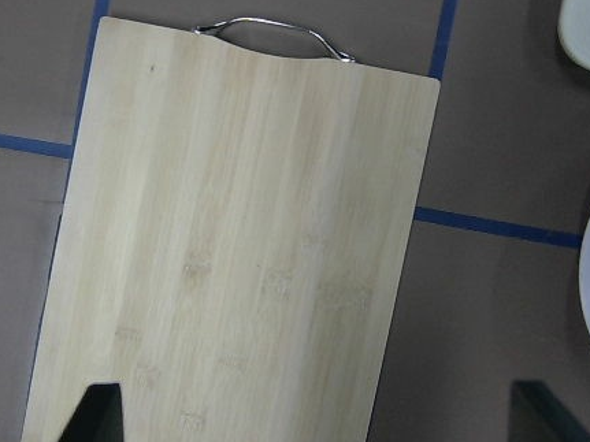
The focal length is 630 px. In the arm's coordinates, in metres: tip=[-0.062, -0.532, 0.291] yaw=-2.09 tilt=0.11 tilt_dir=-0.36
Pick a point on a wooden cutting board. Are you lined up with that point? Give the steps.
Wooden cutting board: at (244, 182)
Where the gripper would land: (290, 251)
Error right in the image ≈ -0.031 m
Error up in the image ≈ 0.049 m
Image right, in the arm's axes = (cos(yaw), sin(yaw)) = (cos(-2.09), sin(-2.09)) = (-0.496, -0.868)
Image up, in the arm's axes = (-sin(yaw), cos(yaw)) = (0.868, -0.496)
Move = error right × image right + error up × image up = -0.031 × (-0.496, -0.868) + 0.049 × (0.868, -0.496) = (0.058, 0.003) m
New position = tip + move = (-0.062, -0.532) + (0.058, 0.003) = (-0.004, -0.529) m
Length of the move = √(0.058² + 0.003²) = 0.058 m
Lined up (within 0.02 m)? 0.058 ≥ 0.02, so no
